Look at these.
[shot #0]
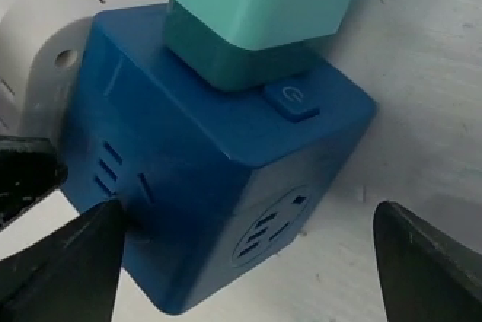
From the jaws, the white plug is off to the left as seen in the photo.
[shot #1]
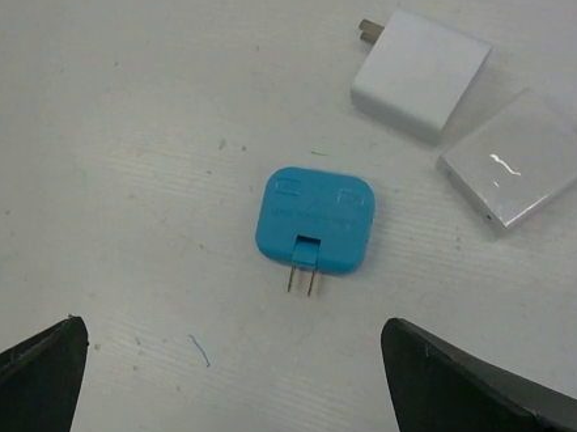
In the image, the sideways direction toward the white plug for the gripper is right.
